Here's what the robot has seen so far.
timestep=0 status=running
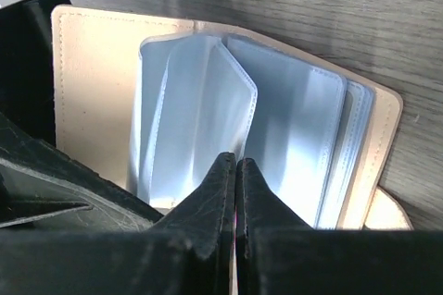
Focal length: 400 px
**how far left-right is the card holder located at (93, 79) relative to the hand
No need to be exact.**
left 60 mm

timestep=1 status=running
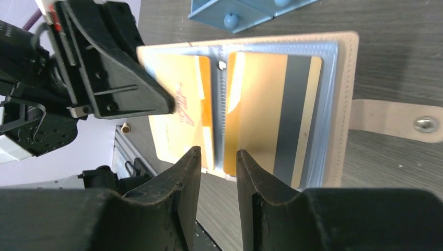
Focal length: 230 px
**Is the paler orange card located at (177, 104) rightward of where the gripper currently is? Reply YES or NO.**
NO

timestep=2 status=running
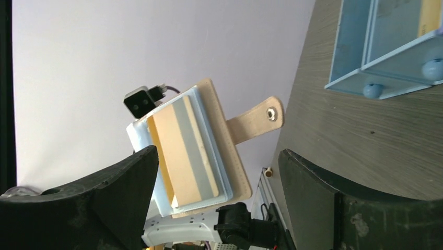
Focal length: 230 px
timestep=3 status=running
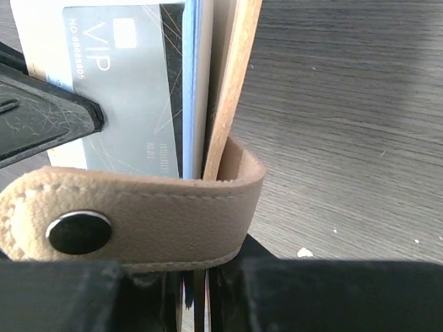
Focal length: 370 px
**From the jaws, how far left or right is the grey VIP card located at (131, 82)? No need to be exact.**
left 26 mm

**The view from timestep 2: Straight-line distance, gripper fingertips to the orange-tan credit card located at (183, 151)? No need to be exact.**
57 mm

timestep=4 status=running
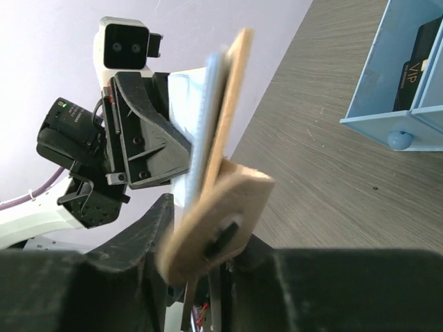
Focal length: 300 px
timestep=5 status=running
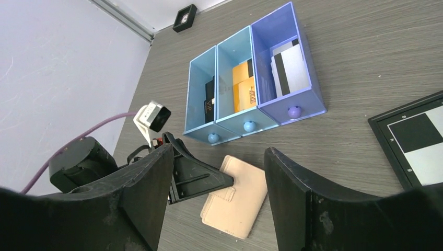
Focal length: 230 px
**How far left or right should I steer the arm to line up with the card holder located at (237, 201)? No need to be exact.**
right 25 mm

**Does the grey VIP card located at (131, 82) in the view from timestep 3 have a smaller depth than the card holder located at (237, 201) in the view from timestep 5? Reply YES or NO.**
YES

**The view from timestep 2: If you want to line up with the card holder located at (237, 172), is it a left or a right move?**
right

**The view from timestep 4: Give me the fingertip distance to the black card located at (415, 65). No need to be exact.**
294 mm

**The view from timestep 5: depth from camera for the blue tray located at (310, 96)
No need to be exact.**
290 mm

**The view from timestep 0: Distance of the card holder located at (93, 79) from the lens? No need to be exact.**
167 mm

